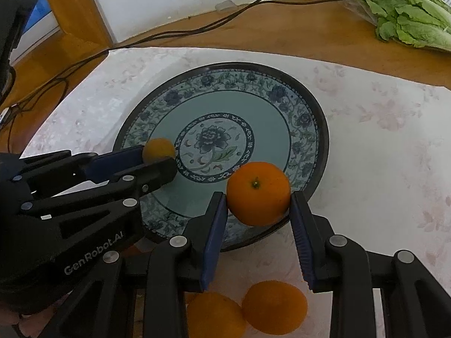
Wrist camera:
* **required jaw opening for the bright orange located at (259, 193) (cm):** 3
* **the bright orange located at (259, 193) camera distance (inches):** 4
